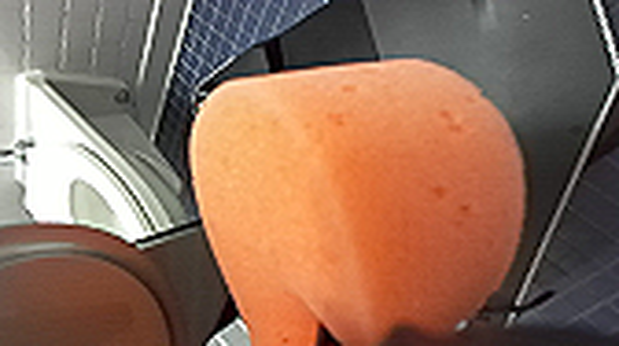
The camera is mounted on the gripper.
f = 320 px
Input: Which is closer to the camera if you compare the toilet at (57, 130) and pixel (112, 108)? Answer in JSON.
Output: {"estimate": "toilet at (57, 130)"}
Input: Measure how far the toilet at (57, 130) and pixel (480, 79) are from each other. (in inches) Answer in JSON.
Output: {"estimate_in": 37.0}
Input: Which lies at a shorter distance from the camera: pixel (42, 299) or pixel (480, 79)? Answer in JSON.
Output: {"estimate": "pixel (42, 299)"}
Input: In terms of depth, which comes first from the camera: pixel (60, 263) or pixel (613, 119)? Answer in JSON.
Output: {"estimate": "pixel (60, 263)"}
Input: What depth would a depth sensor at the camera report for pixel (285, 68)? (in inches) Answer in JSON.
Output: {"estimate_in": 23.0}
